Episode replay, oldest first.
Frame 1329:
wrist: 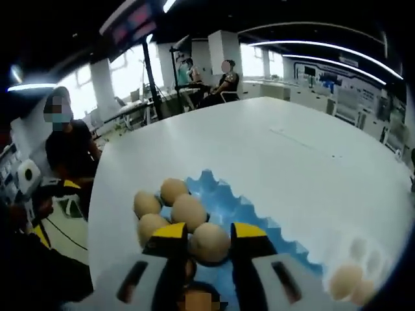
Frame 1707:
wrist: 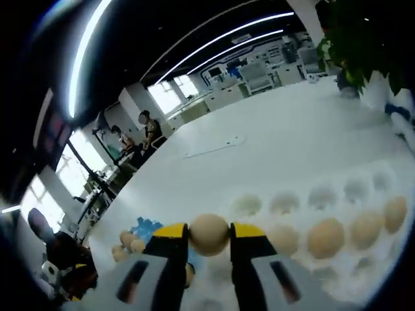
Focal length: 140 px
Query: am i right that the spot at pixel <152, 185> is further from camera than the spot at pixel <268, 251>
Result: Yes.
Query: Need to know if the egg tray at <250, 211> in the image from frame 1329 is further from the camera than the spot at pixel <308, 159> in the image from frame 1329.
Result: No.
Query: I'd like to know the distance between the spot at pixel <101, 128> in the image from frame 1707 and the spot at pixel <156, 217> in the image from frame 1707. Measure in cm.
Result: That's roughly 186.9cm.
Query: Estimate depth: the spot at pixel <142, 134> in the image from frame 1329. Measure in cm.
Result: Maybe 54.9cm.
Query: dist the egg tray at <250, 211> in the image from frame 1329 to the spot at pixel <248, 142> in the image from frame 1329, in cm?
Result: My estimate is 25.3cm.
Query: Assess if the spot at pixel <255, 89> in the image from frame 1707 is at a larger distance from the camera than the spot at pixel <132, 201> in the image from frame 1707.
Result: Yes.
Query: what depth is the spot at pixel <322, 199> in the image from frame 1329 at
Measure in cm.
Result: Maybe 18.2cm.
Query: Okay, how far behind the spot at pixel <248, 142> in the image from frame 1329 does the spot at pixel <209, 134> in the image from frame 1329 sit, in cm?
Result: 7.7cm farther.
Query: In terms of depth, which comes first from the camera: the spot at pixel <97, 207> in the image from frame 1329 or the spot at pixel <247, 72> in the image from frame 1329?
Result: The nearer one is the spot at pixel <97, 207> in the image from frame 1329.
